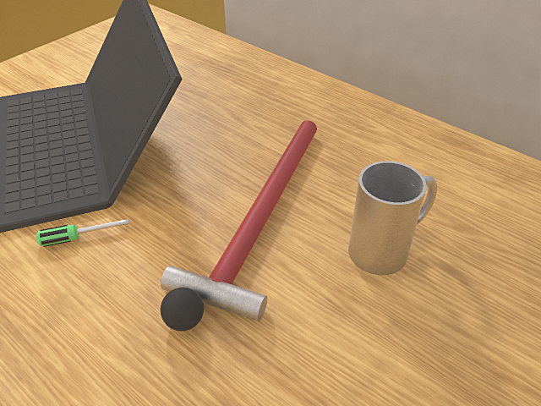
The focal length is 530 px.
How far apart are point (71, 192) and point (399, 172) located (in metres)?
0.40

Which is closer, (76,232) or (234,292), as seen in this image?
(234,292)

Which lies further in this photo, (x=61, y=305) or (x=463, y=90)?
(x=463, y=90)

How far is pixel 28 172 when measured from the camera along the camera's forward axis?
689 millimetres

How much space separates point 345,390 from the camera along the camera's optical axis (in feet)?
1.58

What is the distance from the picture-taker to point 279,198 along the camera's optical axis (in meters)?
0.66

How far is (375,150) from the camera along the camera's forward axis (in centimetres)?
74.4

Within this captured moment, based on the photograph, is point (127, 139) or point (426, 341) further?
point (127, 139)

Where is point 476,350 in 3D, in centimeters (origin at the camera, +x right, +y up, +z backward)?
(20.0, -14.4, -51.2)

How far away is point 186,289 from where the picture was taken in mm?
516

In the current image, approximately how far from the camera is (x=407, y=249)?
56.8cm

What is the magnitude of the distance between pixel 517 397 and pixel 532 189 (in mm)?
304

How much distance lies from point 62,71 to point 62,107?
14.1 cm

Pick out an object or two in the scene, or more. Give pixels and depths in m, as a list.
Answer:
- mug (387,221): 0.523 m
- ball (182,309): 0.501 m

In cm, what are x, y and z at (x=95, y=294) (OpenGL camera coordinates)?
(-18.7, -9.8, -56.1)

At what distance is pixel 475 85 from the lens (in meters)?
0.99

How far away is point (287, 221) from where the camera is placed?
641 millimetres

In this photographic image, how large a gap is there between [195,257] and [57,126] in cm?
32.9
